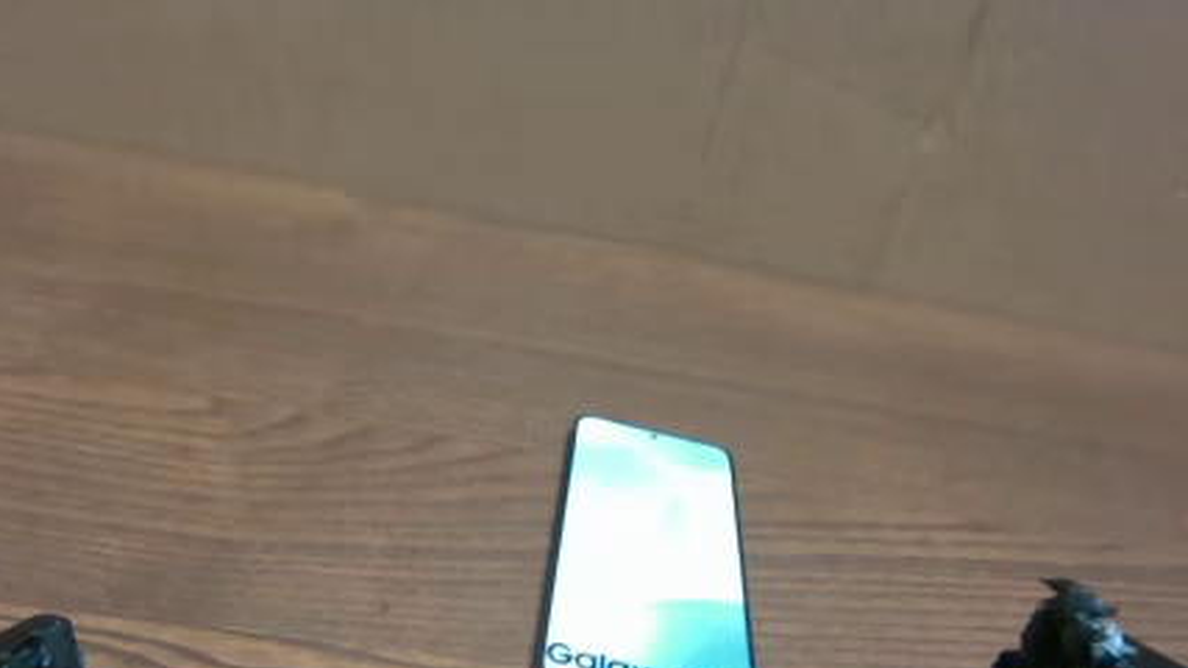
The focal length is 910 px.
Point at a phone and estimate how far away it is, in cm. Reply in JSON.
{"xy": [655, 577], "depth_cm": 33.2}
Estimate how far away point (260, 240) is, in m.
0.516
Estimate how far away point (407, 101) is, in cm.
55.8
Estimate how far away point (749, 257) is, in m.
0.620
